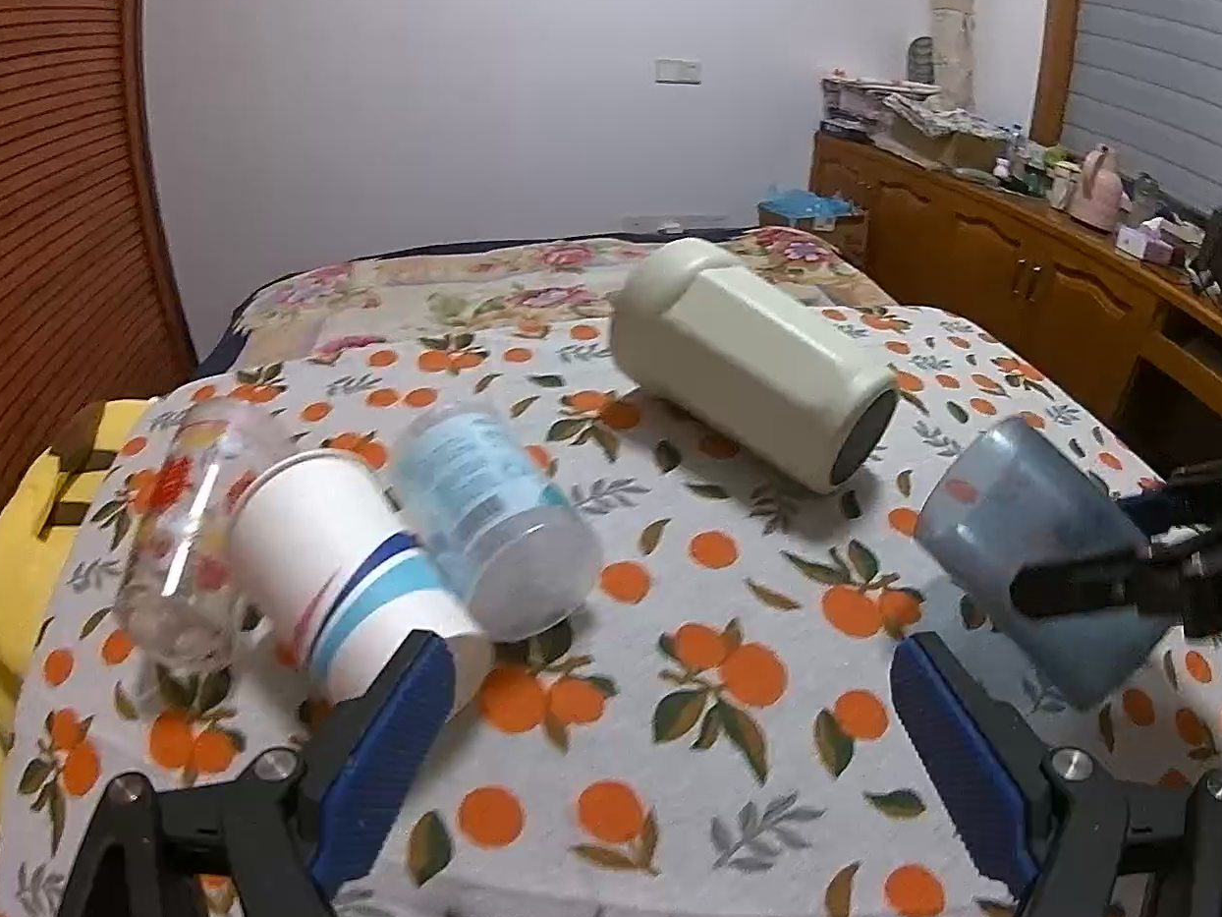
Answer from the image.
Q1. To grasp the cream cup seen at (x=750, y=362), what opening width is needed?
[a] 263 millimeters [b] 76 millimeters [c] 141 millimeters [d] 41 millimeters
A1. b

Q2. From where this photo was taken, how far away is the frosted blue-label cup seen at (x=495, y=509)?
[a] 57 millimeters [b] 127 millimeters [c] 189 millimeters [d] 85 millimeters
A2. c

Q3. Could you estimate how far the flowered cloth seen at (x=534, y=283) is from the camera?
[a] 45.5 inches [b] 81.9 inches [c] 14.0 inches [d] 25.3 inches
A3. a

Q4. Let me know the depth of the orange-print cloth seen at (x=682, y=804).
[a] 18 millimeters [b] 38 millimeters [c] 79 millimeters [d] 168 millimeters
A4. d

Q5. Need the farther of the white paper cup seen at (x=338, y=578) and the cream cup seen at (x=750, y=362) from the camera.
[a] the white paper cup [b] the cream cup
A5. b

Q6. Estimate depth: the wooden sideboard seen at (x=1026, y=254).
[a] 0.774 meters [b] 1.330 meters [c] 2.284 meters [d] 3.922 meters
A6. b

